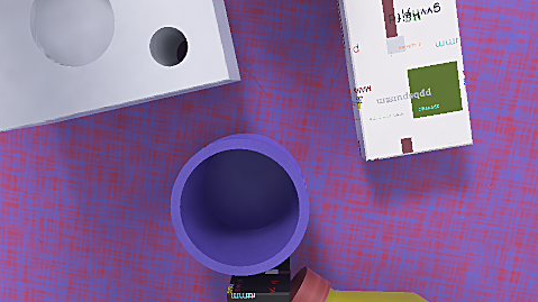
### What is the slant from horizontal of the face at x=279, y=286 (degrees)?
90 degrees

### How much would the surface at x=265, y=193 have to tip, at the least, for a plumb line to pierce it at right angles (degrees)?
0 degrees

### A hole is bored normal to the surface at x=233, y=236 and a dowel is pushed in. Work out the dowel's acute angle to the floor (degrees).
4 degrees

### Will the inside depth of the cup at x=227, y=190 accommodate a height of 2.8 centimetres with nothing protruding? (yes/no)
yes

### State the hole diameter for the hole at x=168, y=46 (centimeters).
1.6 centimetres

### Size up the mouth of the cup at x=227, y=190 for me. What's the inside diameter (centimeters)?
5.0 centimetres

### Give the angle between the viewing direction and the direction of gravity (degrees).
6 degrees

